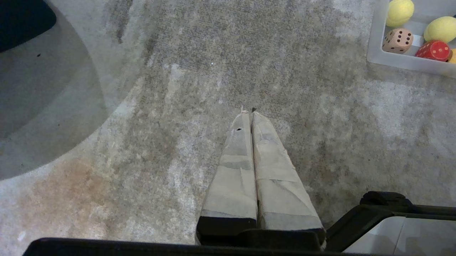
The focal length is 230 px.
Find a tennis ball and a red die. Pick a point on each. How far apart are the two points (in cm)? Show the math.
Tennis ball: pixel (399, 12), depth ~ 55.5 cm
Red die: pixel (433, 51), depth ~ 54.8 cm
Gap in the image plane ~ 12.2 cm
Depth gap = 55.5 - 54.8 = 0.7 cm
Distance = sqrt(gap in the image plane**2 + depth gap**2) = sqrt(12.2**2 + 0.7**2) = 12.2 cm
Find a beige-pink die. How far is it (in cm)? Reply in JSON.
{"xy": [398, 41], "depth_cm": 55.9}
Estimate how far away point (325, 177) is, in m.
0.588
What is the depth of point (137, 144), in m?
0.608
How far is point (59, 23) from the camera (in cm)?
64.2
